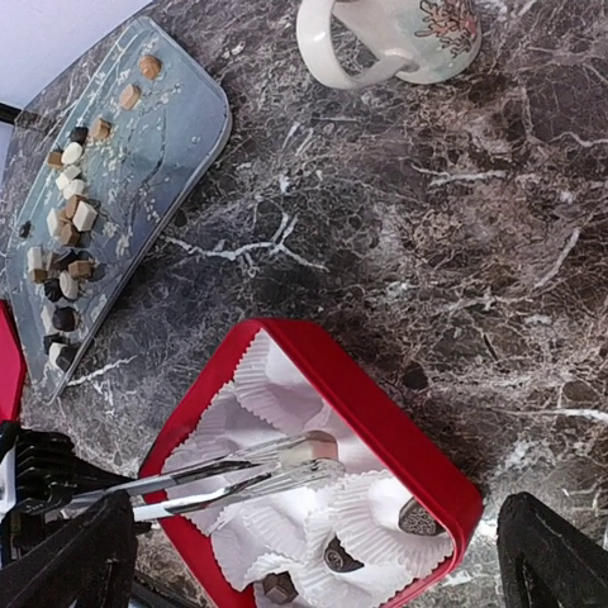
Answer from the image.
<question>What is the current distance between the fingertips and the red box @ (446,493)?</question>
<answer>13.6 cm.</answer>
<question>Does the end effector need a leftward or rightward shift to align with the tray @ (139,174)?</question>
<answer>Left.</answer>
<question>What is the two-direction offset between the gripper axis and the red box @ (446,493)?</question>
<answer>Right: 6.7 cm, down: 8.8 cm.</answer>
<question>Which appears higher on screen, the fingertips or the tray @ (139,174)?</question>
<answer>The tray @ (139,174).</answer>
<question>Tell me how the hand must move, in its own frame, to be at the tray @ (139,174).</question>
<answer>Left: 18.0 cm, up: 3.3 cm, forward: 36.0 cm.</answer>
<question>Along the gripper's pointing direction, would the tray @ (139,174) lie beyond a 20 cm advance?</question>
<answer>Yes.</answer>
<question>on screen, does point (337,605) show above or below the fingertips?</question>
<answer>Below.</answer>
